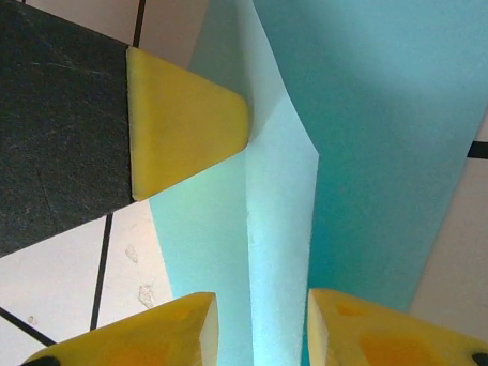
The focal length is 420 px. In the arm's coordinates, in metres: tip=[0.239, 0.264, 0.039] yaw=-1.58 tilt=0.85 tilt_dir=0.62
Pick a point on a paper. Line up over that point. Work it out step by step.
Paper: pixel (384, 29)
Going straight down, the gripper lands at: (320, 297)
Error right in the image ≈ 0.024 m
Error up in the image ≈ 0.071 m
Image right, in the arm's axes = (cos(yaw), sin(yaw)) = (cos(-1.58), sin(-1.58)) = (-0.009, -1.000)
Image up, in the arm's axes = (-sin(yaw), cos(yaw)) = (1.000, -0.009)
Move = error right × image right + error up × image up = 0.024 × (-0.009, -1.000) + 0.071 × (1.000, -0.009) = (0.071, -0.025) m
New position = tip + move = (0.239, 0.264) + (0.071, -0.025) = (0.310, 0.239) m
Length of the move = √(0.071² + (-0.025)²) = 0.075 m
Already lined up (within 0.02 m)? 0.075 ≥ 0.02, so no
